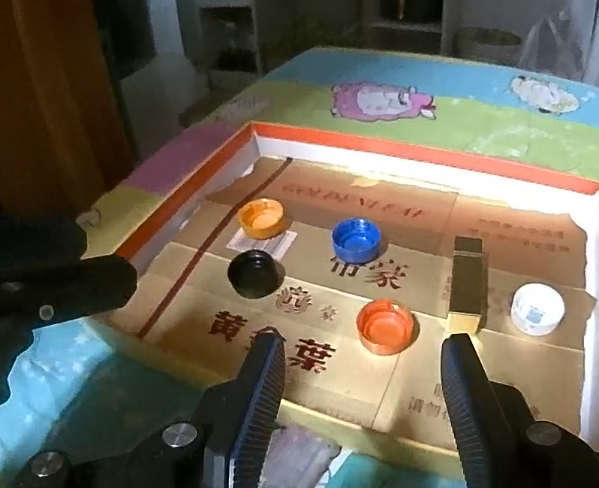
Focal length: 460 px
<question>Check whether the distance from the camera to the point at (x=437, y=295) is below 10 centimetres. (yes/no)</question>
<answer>No.</answer>
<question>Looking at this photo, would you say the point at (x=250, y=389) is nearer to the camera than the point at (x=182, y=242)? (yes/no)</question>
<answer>Yes.</answer>
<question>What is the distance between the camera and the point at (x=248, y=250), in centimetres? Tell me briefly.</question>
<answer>Approximately 28.9 centimetres.</answer>
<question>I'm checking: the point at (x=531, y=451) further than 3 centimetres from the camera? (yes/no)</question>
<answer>Yes.</answer>
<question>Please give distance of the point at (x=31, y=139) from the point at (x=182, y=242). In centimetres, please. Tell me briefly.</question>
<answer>That's roughly 16.2 centimetres.</answer>
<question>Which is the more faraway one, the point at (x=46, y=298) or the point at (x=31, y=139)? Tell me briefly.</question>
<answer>Farther: the point at (x=31, y=139)</answer>
